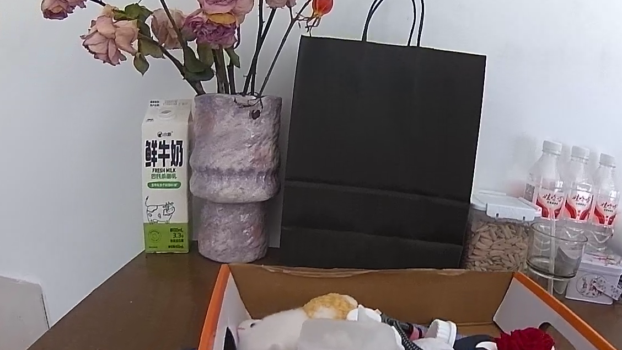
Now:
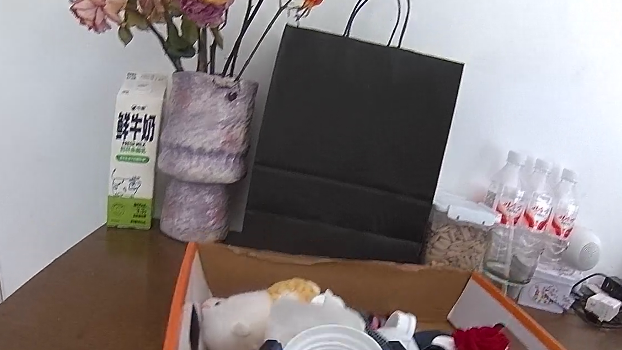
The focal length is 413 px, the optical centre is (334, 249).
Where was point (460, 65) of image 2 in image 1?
[482, 57]
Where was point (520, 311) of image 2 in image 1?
[565, 308]
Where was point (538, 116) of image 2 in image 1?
[569, 102]
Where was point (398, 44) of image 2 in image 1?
[418, 43]
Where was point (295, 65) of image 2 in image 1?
[315, 76]
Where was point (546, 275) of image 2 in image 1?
[593, 266]
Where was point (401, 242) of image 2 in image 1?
[441, 246]
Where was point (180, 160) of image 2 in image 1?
[211, 182]
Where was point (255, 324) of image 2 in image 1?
[290, 344]
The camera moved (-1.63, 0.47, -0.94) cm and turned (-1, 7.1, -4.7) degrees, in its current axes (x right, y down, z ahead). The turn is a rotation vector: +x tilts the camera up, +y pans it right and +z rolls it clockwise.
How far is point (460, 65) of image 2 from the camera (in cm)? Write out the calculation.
In image 1: (482, 57)
Lens distortion: too large to triangulate
Depth by eye ≈ 50.1 cm
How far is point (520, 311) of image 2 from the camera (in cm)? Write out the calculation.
In image 1: (565, 308)
Lens distortion: too large to triangulate
Depth by eye ≈ 39.7 cm
